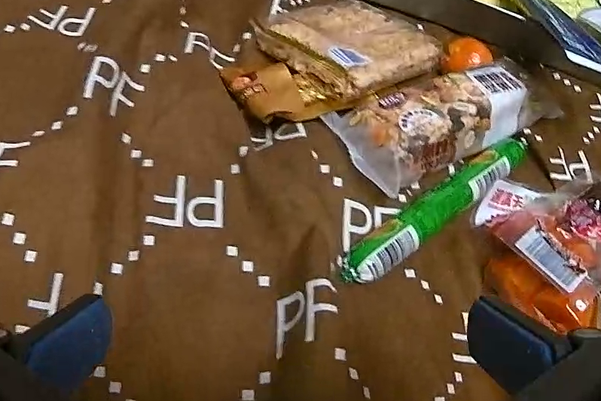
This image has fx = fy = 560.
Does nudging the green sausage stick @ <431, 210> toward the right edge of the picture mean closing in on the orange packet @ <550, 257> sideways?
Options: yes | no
yes
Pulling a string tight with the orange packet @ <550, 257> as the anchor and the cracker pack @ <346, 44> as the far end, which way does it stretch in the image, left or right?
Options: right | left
left
